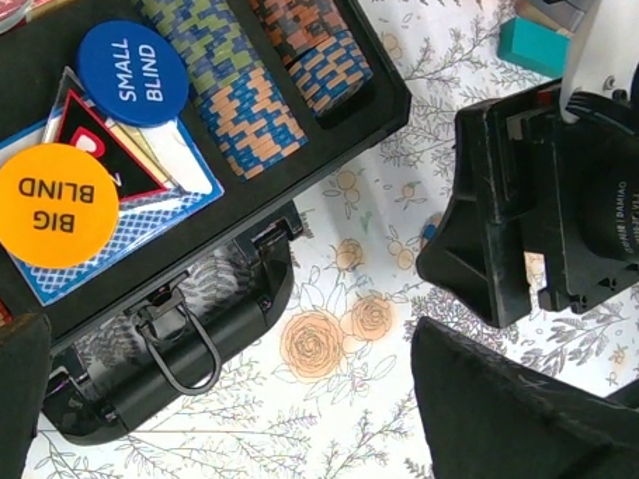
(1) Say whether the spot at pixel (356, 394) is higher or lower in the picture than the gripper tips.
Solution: lower
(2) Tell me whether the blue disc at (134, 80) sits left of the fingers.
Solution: yep
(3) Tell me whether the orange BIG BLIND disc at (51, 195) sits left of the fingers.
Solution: yep
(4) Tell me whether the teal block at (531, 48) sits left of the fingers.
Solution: nope
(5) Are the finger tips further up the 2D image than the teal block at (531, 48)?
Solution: nope
